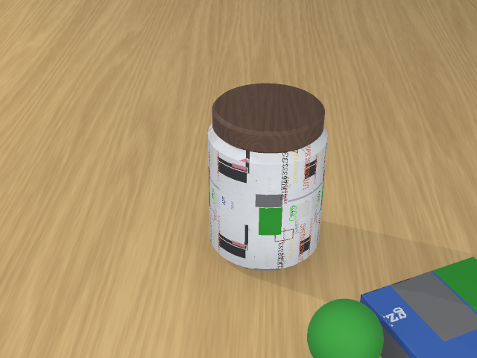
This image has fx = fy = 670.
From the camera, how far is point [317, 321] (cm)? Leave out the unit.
37.0
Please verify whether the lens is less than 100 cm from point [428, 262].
Yes
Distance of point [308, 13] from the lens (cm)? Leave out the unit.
89.8
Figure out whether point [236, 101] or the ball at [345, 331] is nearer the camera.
ball at [345, 331]
